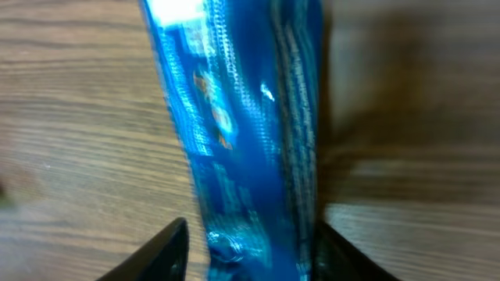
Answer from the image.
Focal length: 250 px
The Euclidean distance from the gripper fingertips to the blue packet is 0.067m.
